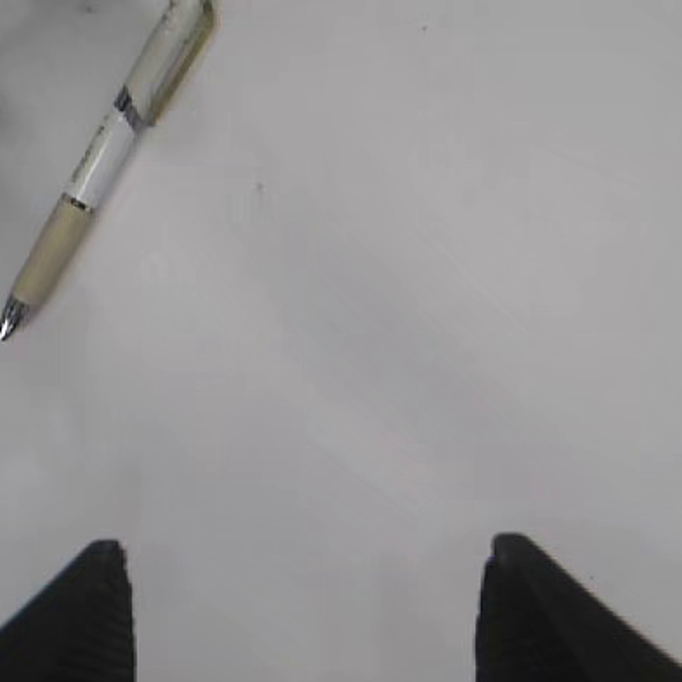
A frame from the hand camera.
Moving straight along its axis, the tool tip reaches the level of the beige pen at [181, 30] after 20.4 centimeters.
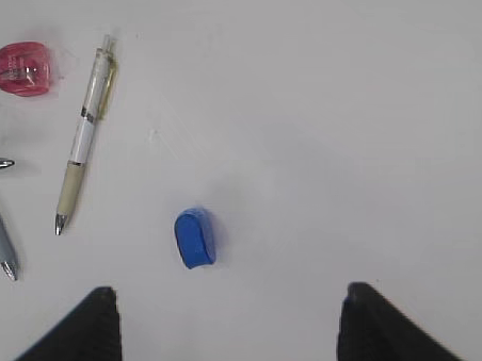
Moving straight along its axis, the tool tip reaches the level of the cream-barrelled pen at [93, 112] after 26.9 centimeters.
